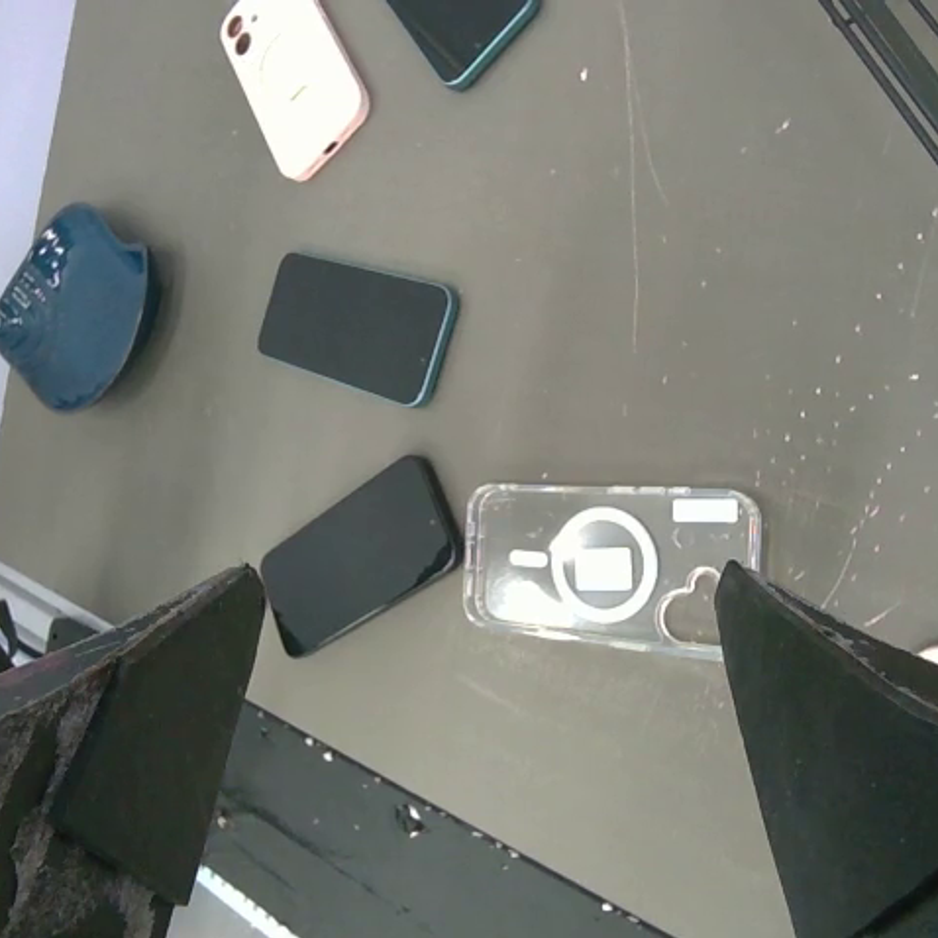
Moving straight along its axis, the tool tip reaches the level of the case at (615,568) after 5.0 inches.
The gripper's remaining advance to be level with the dark phone at (462,34) is 15.3 inches.
In the left-right direction, the case at (615,568) is displaced from the claw by 2.2 inches to the right.
